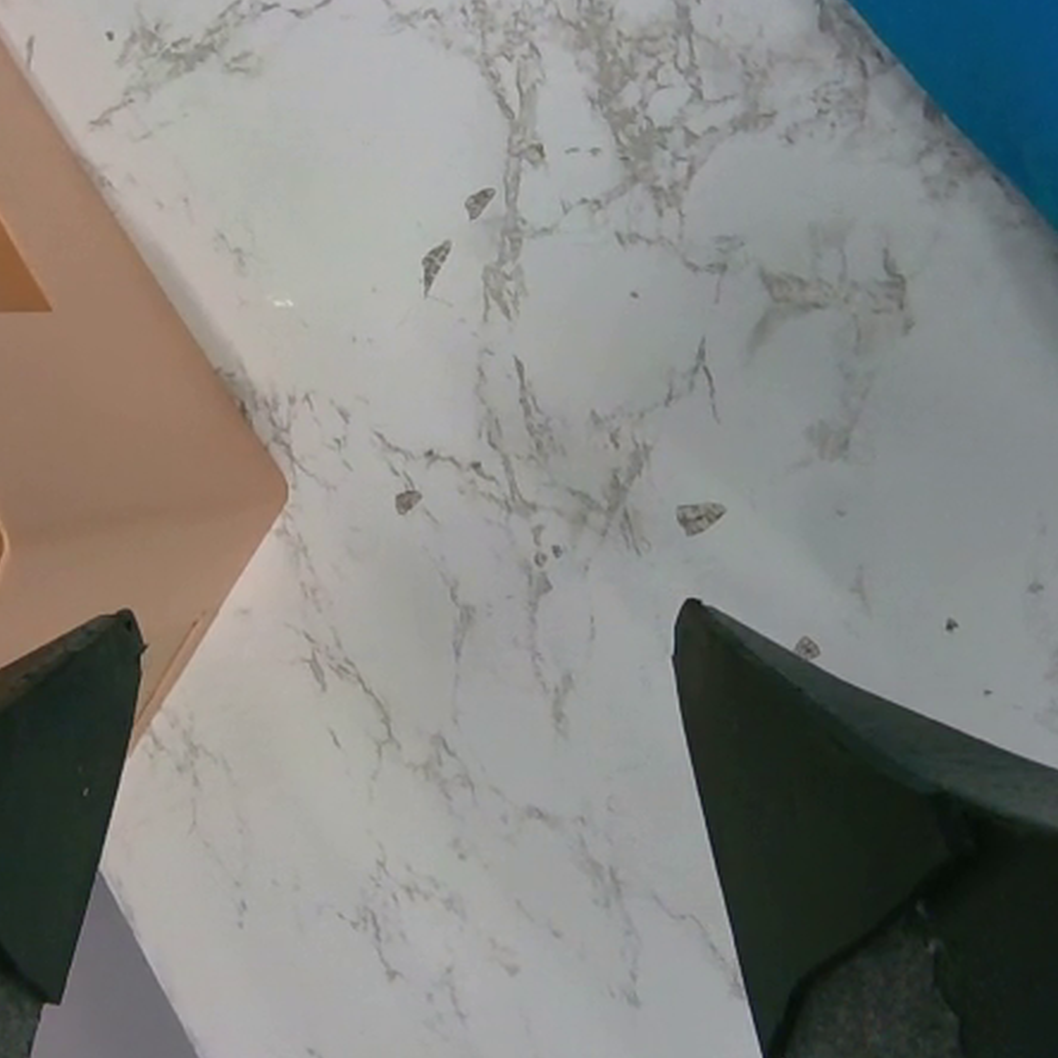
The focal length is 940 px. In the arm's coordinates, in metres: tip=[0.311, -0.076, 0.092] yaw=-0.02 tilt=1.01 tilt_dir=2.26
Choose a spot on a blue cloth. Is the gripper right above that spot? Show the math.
Blue cloth: at (1032, 34)
Where the gripper would land: (664, 554)
Error right in the image ≈ 0.063 m
Error up in the image ≈ 0.090 m
Image right, in the arm's axes = (cos(yaw), sin(yaw)) = (cos(-0.02), sin(-0.02)) = (1.000, -0.020)
Image up, in the arm's axes = (-sin(yaw), cos(yaw)) = (0.020, 1.000)
Move = error right × image right + error up × image up = 0.063 × (1.000, -0.020) + 0.090 × (0.020, 1.000) = (0.065, 0.089) m
Goal = tip + move = (0.311, -0.076) + (0.065, 0.089) = (0.376, 0.013) m
Distance to move = √(0.065² + 0.089²) = 0.110 m
Lined up (within 0.02 m)? 0.110 ≥ 0.02, so no
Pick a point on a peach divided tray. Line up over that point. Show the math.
Peach divided tray: at (63, 461)
Where the gripper would land: (664, 554)
Error right in the image ≈ -0.140 m
Error up in the image ≈ 0.014 m
Image right, in the arm's axes = (cos(yaw), sin(yaw)) = (cos(-0.02), sin(-0.02)) = (1.000, -0.020)
Image up, in the arm's axes = (-sin(yaw), cos(yaw)) = (0.020, 1.000)
Move = error right × image right + error up × image up = -0.140 × (1.000, -0.020) + 0.014 × (0.020, 1.000) = (-0.140, 0.017) m
Goal = tip + move = (0.311, -0.076) + (-0.140, 0.017) = (0.171, -0.059) m
Distance to move = √((-0.140)² + 0.017²) = 0.141 m
Lined up already (within 0.02 m)? 0.141 ≥ 0.02, so no
